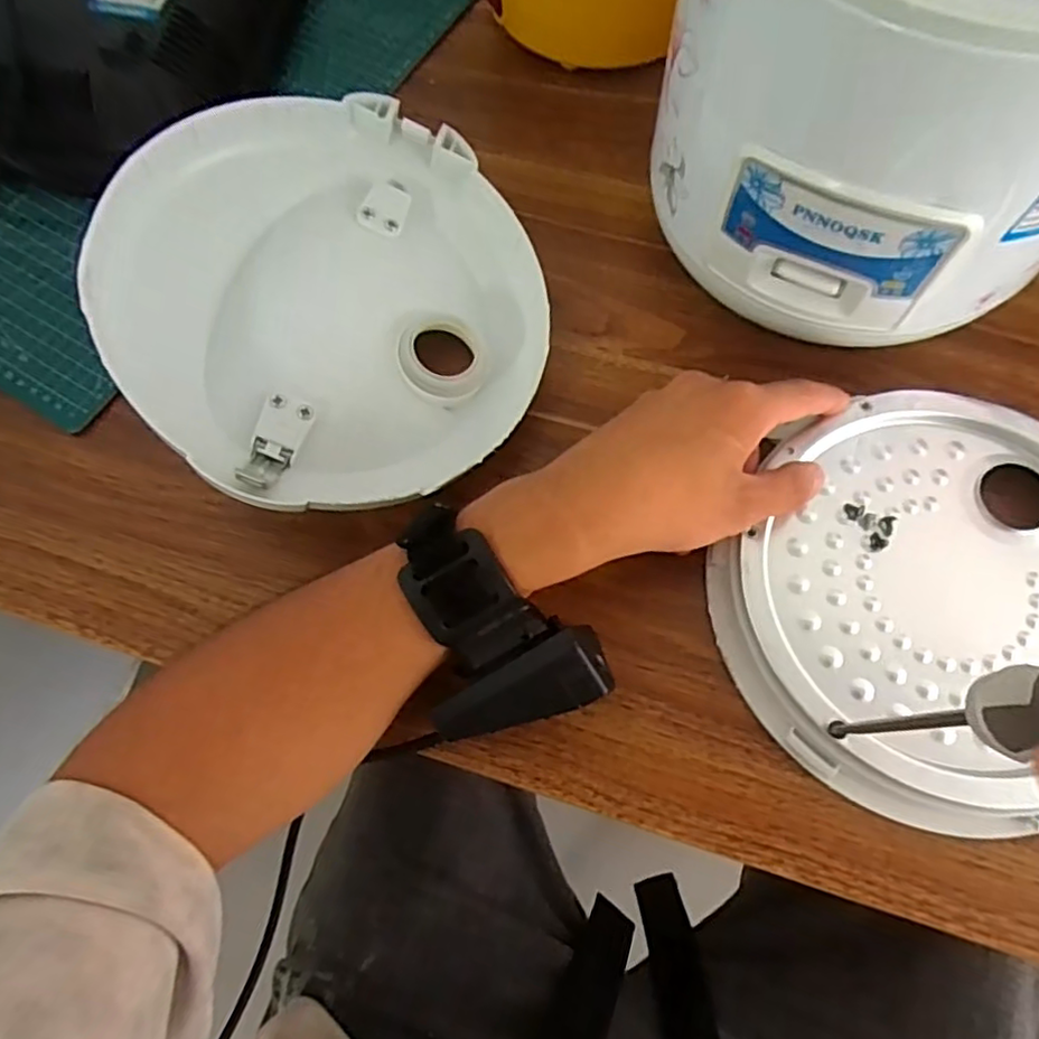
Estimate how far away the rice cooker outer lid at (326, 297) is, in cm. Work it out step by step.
Endpoints: (78, 299), (548, 299)
True size ≈ 22.9 cm
Size in the image = 548 - 78 = 470 px
Focal length ≈ 680 px
Distance from the camera = focal length · true size / size in the image = 680 · 22.9 / 470 = 33.1 cm
